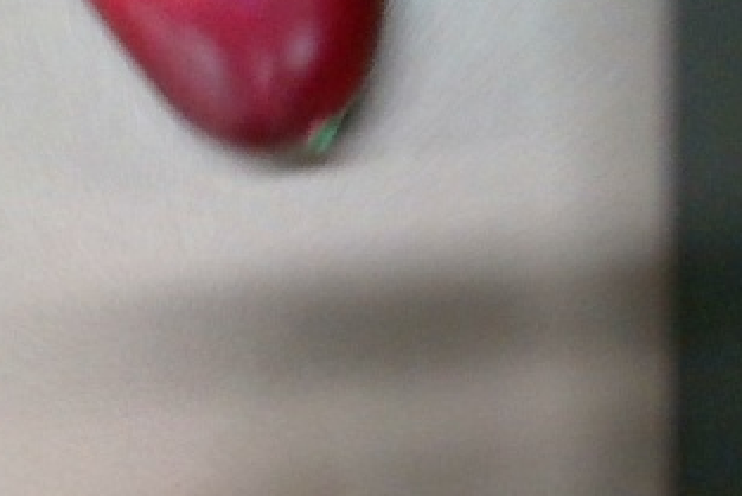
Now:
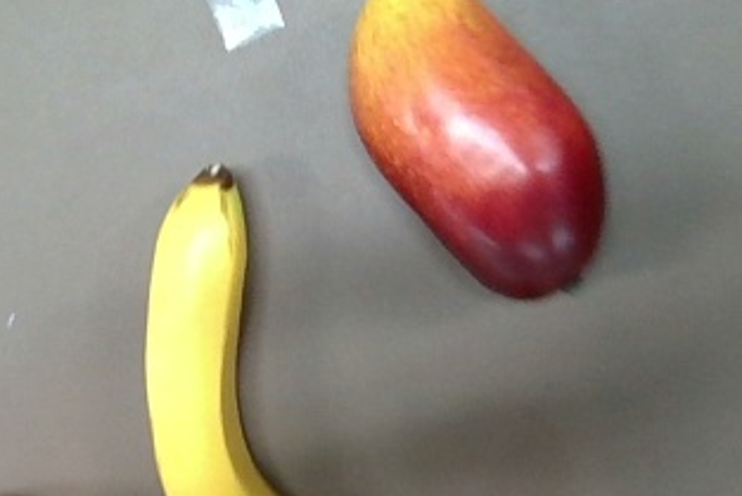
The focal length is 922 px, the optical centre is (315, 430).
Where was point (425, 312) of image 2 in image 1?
[114, 180]
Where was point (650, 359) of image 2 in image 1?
[455, 295]
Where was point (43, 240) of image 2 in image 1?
out of view
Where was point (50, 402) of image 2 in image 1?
out of view
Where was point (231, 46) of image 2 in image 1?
out of view
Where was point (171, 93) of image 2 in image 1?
out of view
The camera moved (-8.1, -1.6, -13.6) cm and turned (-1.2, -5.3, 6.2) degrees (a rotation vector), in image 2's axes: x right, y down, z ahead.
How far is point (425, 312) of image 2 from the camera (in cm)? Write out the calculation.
In image 1: (114, 180)
Lens distortion: small
Without the rotation = (114, 180) rotated by (1.2, 5.3, -6.2) degrees = (174, 182)
Parallax in x = 174 − 425 = -251 px
Pixels from centre = 174 − 315 = -141 px
Depth = (focal length × move right − pixels from centre × move ahead) ÷ parallax = (922 × (-8.1) − (-141) × (-13.6)) ÷ (-251) = (-7468.2 − 1917.6) ÷ (-251) = -9385.8 ÷ (-251) = 37.4 cm
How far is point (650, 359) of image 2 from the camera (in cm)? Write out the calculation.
In image 1: (455, 295)
Lens distortion: small
Without the rotation = (455, 295) rotated by (1.2, 5.3, -6.2) degrees = (527, 253)
Parallax in x = 527 − 650 = -123 px
Pixels from centre = 527 − 315 = 212 px
Depth = (focal length × move right − pixels from centre × move ahead) ÷ parallax = (922 × (-8.1) − 212 × (-13.6)) ÷ (-123) = (-7468.2 − (-2883.2)) ÷ (-123) = -4585 ÷ (-123) = 37.3 cm
